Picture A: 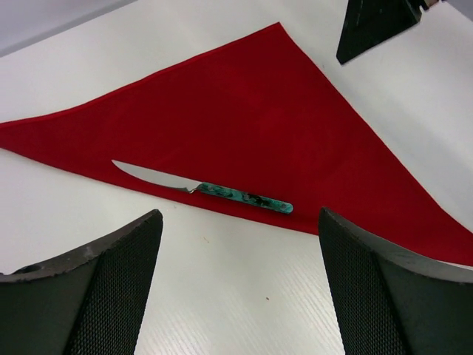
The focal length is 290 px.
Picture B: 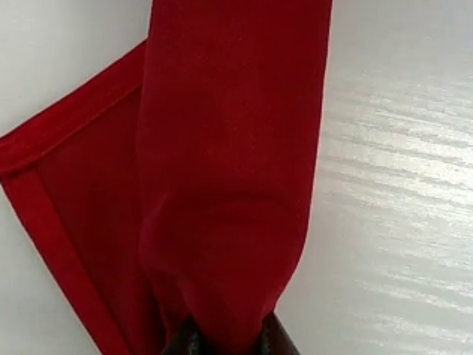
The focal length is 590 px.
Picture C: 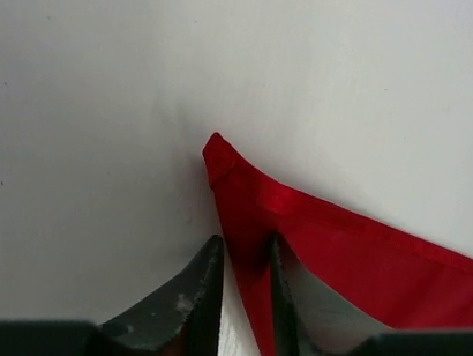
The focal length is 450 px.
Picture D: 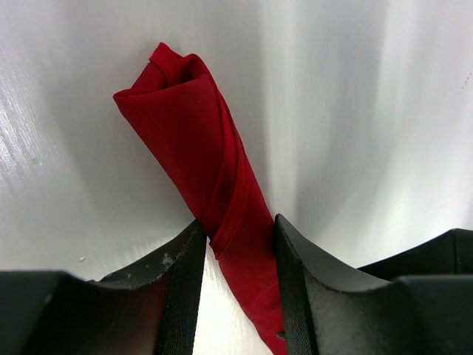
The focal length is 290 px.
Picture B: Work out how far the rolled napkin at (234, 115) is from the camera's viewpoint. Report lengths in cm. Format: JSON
{"answer_cm": 12.9}
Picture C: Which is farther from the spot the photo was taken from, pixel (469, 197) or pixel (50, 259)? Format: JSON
{"answer": "pixel (469, 197)"}
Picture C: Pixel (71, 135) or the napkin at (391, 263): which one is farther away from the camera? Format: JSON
{"answer": "napkin at (391, 263)"}
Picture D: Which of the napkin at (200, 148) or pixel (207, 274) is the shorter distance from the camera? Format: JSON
{"answer": "napkin at (200, 148)"}
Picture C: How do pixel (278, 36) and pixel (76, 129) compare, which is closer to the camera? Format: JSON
{"answer": "pixel (76, 129)"}
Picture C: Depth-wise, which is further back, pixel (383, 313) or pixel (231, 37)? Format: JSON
{"answer": "pixel (383, 313)"}
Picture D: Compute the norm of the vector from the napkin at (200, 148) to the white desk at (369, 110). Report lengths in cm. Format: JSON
{"answer_cm": 12.3}
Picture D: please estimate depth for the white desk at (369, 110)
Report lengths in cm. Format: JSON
{"answer_cm": 18.7}
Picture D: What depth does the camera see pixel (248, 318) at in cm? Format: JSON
{"answer_cm": 20.8}
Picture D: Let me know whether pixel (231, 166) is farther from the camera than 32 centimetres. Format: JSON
{"answer": false}
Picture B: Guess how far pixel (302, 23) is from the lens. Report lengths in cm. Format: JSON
{"answer_cm": 13.6}
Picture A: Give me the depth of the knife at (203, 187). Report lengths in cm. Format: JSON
{"answer_cm": 36.6}
